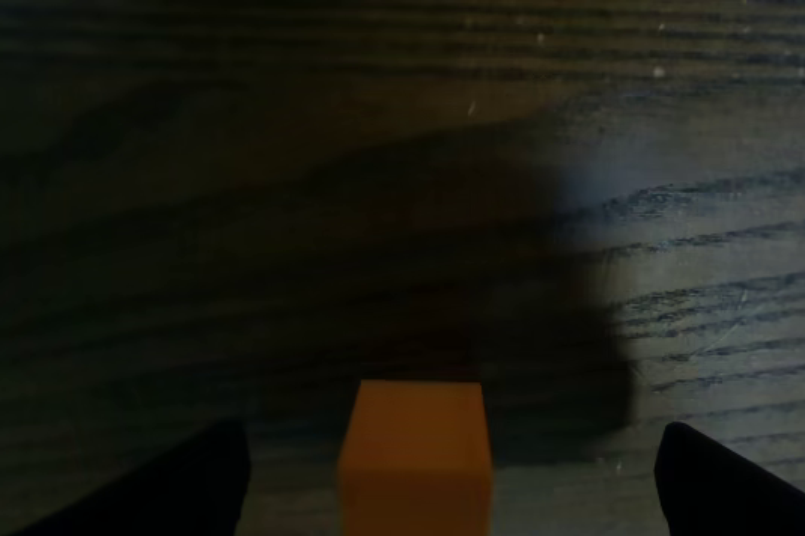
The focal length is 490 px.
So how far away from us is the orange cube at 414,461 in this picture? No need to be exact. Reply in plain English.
That's 7 cm.

